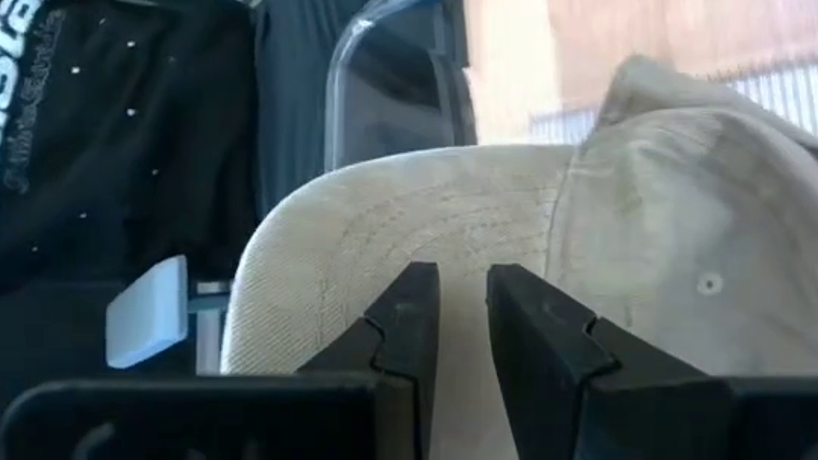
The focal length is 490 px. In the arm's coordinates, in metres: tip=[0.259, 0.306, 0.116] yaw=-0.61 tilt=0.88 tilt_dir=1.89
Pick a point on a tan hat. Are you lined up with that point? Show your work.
Tan hat: at (700, 223)
Where the gripper would land if lowered vertically: (540, 271)
Gap right in the picture ≈ 0.032 m
Gap up in the picture ≈ 0.013 m
Picture right, in the arm's axes = (cos(yaw), sin(yaw)) = (cos(-0.61), sin(-0.61)) = (0.820, -0.573)
Picture up, in the arm's axes = (-sin(yaw), cos(yaw)) = (0.573, 0.820)
Move = gap right · picture right + gap up · picture up = 0.032 · (0.820, -0.573) + 0.013 · (0.573, 0.820) = (0.034, -0.008) m
Target = tip + move = (0.259, 0.306) + (0.034, -0.008) = (0.293, 0.298) m
Distance to move = √(0.034² + (-0.008)²) = 0.035 m
Lined up (within 0.02 m)? 0.035 ≥ 0.02, so no
